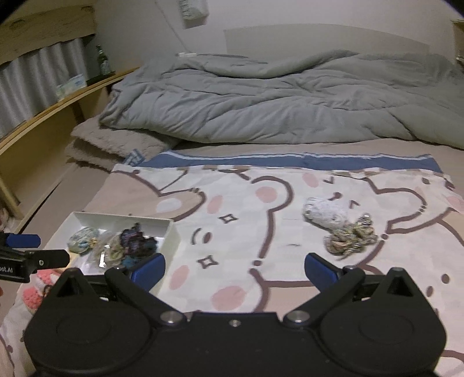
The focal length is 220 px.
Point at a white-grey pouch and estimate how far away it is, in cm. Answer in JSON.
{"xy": [326, 216], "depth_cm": 34.1}
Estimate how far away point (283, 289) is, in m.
0.28
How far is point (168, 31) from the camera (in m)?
0.89
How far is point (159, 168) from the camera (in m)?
0.57
